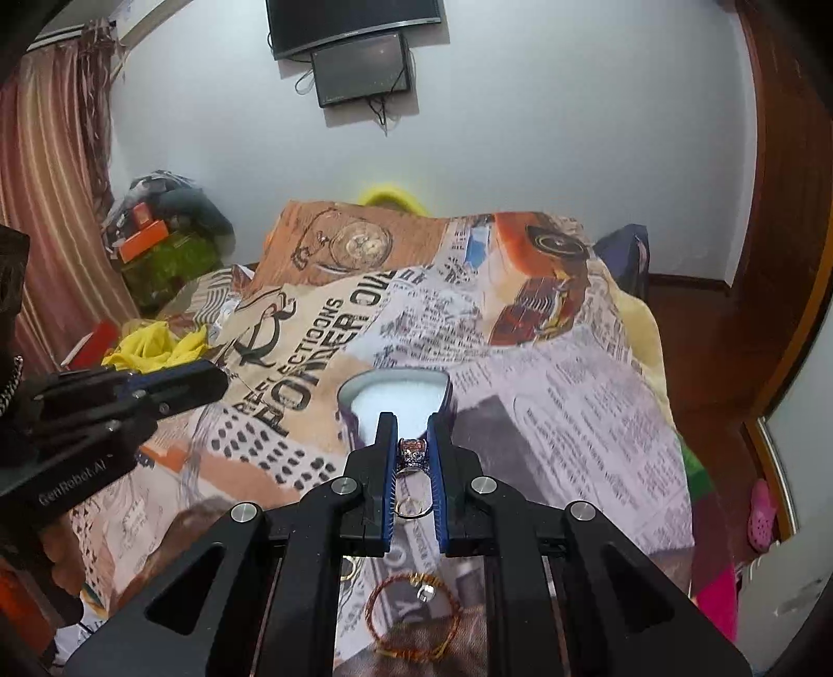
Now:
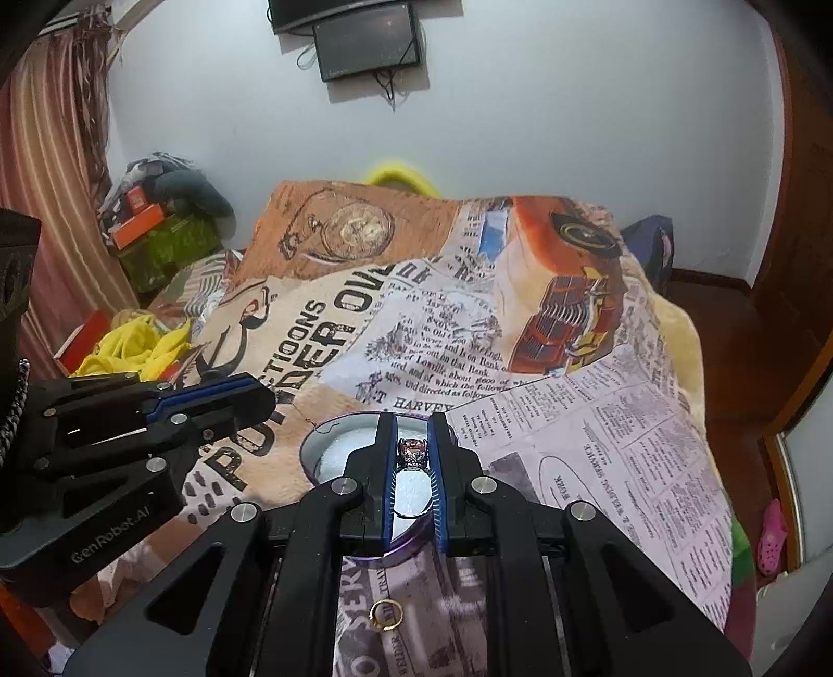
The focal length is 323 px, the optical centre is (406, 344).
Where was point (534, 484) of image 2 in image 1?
[510, 415]
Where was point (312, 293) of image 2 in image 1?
[330, 293]
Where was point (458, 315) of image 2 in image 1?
[449, 306]
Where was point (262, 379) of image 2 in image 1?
[292, 357]
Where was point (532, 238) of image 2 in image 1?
[510, 248]
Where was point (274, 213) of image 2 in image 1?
[284, 230]
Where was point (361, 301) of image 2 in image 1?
[371, 297]
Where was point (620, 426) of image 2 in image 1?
[575, 376]
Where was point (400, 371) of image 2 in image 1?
[407, 344]
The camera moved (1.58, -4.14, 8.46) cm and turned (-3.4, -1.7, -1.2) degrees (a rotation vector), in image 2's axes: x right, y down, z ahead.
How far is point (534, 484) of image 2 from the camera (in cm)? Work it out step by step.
Same point in image 1: (510, 415)
Lens distortion: too large to triangulate
Depth ≈ 17.7 cm
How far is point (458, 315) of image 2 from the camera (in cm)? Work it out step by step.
Same point in image 1: (449, 306)
Lens distortion: small
Without the rotation = (449, 306) rotated by (3.4, 1.7, 1.2) degrees = (460, 287)
Shift in y = 287 − 315 = -28 px
Pixels from centre = 287 − 344 = -57 px
Depth = (focal length × move down − pixels from centre × move ahead) ÷ shift = (323 × (-4.14) − (-57) × 8.46) ÷ (-28) = (-1337.22 − (-482.22)) ÷ (-28) = -855 ÷ (-28) = 30.5 cm
